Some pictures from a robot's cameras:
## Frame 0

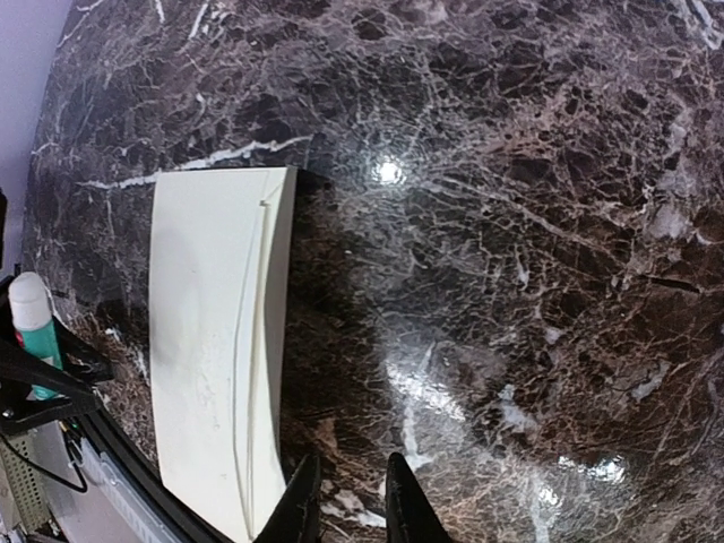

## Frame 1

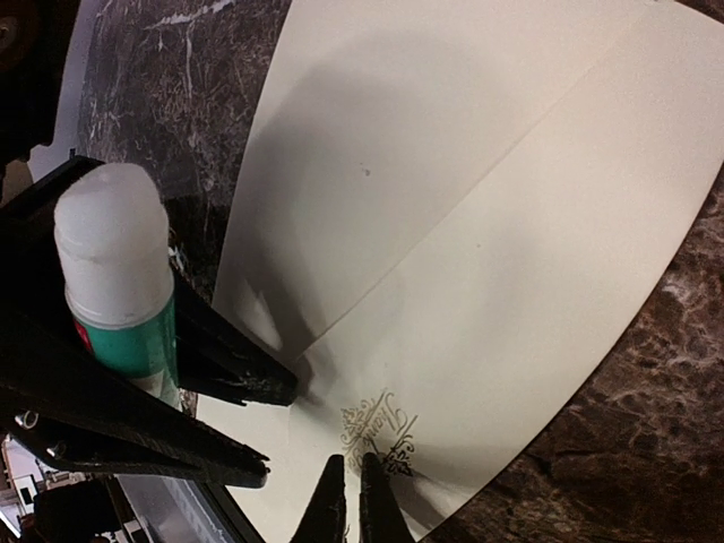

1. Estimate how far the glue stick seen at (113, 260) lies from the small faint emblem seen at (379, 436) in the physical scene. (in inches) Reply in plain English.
~2.8 in
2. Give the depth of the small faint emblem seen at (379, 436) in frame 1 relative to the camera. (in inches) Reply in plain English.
Around 3.5 in.
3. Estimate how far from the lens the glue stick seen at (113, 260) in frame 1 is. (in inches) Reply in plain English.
I'd say 2.1 in.
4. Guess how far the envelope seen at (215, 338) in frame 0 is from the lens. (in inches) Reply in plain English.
The depth is 7.3 in.
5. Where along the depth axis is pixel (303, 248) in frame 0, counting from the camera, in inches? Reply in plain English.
Around 6.2 in.
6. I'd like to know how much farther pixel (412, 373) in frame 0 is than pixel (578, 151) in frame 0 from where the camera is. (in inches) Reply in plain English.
1.3 in farther.
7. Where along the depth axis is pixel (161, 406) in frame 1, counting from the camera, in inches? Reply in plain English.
2.9 in from the camera.
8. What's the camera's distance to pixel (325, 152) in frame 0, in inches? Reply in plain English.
Roughly 5.9 in from the viewpoint.
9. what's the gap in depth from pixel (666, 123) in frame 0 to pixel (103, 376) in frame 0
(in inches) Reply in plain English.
Pixel (103, 376) in frame 0 is farther by 4.0 in.
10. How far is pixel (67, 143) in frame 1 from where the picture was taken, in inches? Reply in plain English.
Pixel (67, 143) in frame 1 sits about 16.5 in away.
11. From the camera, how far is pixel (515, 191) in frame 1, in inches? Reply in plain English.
That's 2.4 in.
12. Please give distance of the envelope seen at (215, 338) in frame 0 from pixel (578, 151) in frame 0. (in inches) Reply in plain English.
Approximately 7.0 in.
